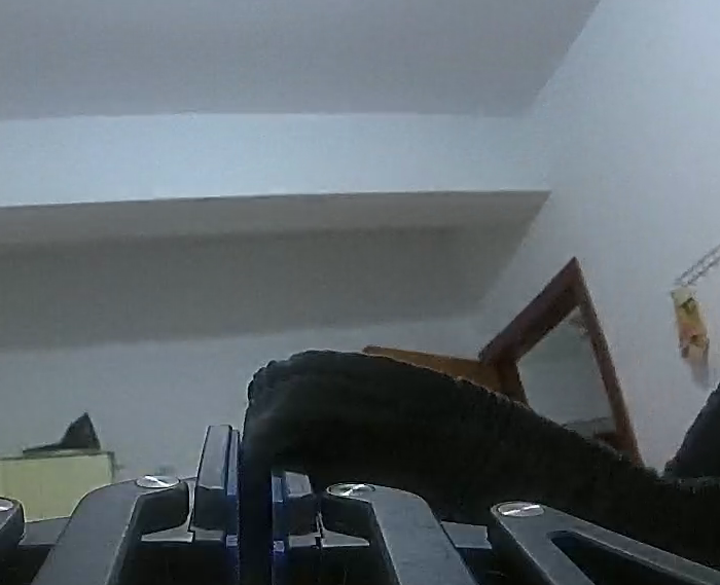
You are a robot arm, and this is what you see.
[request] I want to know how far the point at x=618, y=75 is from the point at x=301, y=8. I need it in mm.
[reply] Just about 1010 mm.
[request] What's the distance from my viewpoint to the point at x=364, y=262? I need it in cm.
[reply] That's 321.0 cm.
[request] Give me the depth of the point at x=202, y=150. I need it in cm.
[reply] It's 232.3 cm away.
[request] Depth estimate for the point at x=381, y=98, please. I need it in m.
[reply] Somewhere near 2.501 m.
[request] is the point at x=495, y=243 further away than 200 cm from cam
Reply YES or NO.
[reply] YES
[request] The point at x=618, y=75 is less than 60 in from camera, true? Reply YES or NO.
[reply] NO
